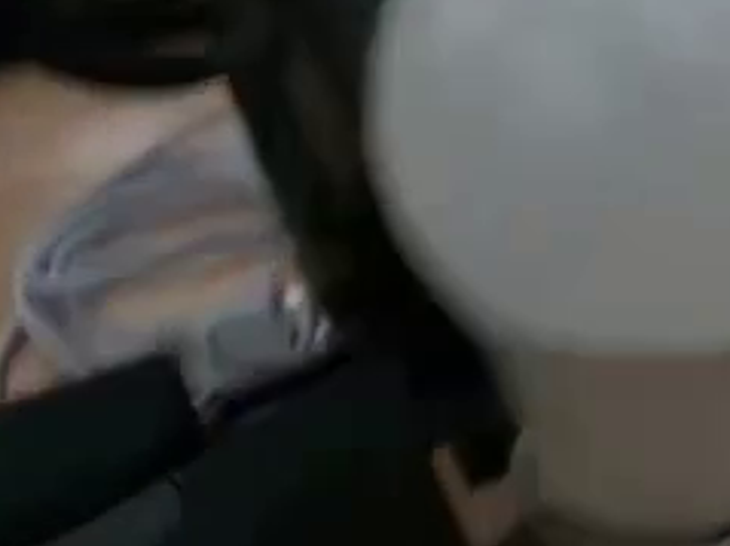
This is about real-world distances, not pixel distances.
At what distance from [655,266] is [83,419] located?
10.1cm

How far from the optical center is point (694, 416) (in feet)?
0.317

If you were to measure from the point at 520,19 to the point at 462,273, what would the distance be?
0.023 metres

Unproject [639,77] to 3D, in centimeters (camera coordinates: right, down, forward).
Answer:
(2.3, -1.7, 8.1)

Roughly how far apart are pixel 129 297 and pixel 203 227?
39 mm

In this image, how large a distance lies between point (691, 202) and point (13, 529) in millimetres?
111

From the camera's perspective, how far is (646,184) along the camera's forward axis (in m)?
0.083

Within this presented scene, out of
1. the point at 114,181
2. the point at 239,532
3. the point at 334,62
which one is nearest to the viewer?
the point at 239,532

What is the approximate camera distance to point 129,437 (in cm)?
15.5

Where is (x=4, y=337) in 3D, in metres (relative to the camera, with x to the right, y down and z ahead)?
(-0.101, 0.018, 0.311)

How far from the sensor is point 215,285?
0.318 metres

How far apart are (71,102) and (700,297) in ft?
1.327

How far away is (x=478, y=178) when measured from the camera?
0.088 metres

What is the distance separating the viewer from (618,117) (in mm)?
82

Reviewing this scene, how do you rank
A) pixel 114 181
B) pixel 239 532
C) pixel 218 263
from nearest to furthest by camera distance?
1. pixel 239 532
2. pixel 218 263
3. pixel 114 181

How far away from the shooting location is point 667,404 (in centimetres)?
9.5

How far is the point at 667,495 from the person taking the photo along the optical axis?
0.111 metres

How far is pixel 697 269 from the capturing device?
0.275 ft

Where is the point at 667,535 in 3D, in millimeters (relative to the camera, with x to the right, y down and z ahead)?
(37, 32, 119)

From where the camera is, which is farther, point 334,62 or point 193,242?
point 193,242

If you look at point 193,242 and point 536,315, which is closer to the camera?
point 536,315

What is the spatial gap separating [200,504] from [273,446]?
0.036 ft

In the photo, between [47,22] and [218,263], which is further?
[47,22]
